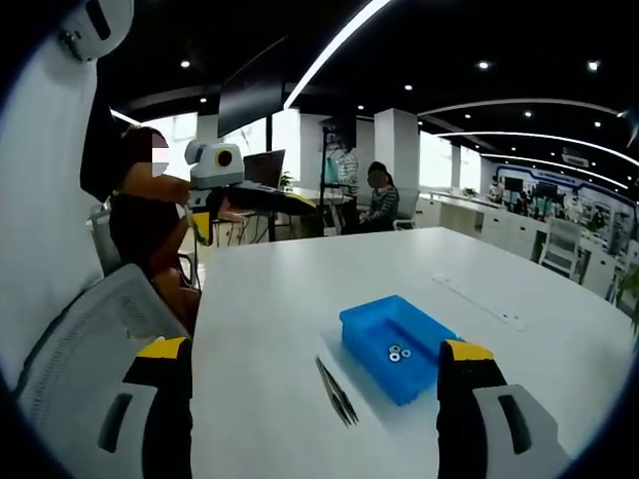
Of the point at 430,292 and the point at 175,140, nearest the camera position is the point at 430,292.
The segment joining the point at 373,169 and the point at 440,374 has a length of 2.307 m.
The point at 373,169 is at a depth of 2.176 m.
